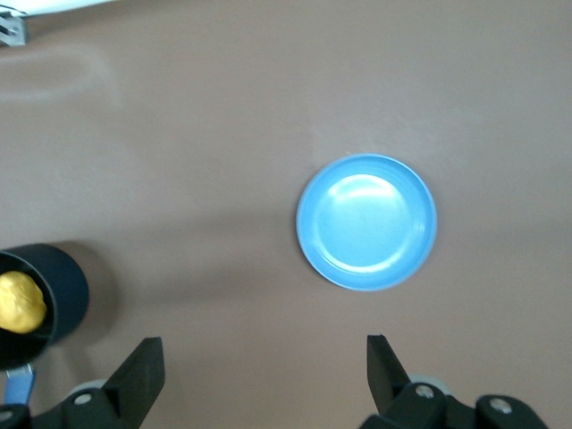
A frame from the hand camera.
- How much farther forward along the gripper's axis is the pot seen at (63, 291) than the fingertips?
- 315 millimetres
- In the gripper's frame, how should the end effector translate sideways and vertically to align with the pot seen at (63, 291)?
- left: 303 millimetres, then down: 84 millimetres
